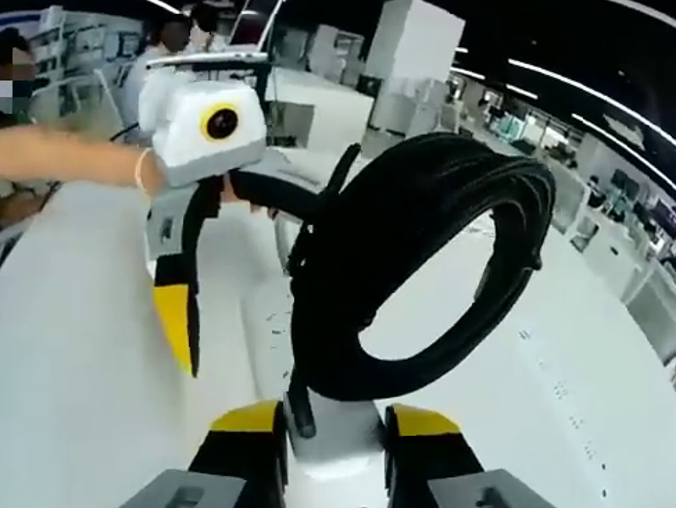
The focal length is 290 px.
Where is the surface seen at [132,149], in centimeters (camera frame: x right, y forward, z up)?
(-18.8, 21.0, 10.1)

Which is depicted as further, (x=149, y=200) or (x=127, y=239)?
(x=149, y=200)

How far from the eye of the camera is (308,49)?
430.4 centimetres

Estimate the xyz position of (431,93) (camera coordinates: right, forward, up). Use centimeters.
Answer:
(117.1, 320.6, 206.3)

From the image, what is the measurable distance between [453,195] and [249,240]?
26.2 cm

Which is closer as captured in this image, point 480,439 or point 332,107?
point 480,439

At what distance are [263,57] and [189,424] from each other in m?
0.662

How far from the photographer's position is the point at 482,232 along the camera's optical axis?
47.2 cm

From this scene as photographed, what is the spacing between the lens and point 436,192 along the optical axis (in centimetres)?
7.0

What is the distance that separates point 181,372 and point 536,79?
219.45 inches

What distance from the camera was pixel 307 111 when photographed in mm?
1785

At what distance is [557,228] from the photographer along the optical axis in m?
1.712

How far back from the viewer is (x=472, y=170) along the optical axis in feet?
0.234

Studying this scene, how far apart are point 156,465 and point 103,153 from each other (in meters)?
0.265

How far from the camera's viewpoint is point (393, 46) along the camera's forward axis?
131.87 inches

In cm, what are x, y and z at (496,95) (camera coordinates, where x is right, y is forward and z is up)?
(271.1, 400.2, 281.4)

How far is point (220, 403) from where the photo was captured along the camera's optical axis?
0.162 metres

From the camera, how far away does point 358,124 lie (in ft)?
6.341

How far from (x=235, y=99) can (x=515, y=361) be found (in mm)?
340

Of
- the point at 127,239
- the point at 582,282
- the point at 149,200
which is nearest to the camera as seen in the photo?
the point at 127,239

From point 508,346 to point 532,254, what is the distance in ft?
0.766

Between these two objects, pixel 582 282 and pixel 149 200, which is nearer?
pixel 149 200

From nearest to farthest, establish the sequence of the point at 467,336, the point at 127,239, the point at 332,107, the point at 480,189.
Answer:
the point at 480,189
the point at 467,336
the point at 127,239
the point at 332,107
